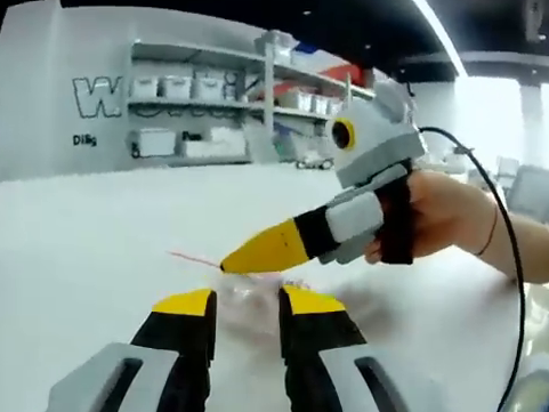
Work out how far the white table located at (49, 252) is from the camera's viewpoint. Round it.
approx. 21 centimeters
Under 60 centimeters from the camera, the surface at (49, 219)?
yep
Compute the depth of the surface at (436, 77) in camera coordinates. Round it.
approx. 403 centimeters
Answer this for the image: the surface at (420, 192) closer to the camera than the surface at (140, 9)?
yep
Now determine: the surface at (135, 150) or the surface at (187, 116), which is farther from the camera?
the surface at (187, 116)
